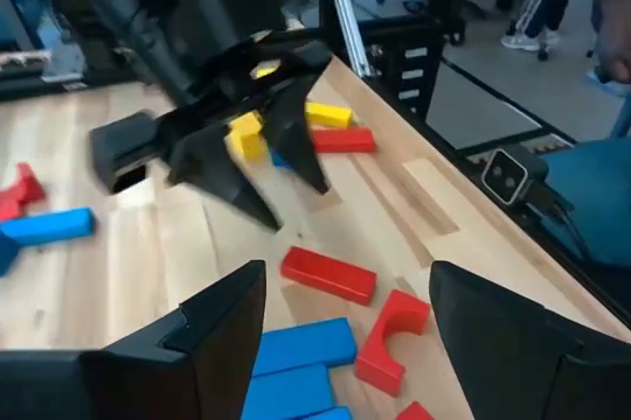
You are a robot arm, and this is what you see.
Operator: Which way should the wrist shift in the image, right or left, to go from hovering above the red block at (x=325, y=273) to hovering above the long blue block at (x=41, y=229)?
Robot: left
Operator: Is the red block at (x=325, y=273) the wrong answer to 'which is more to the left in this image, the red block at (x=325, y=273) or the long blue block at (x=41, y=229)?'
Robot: yes
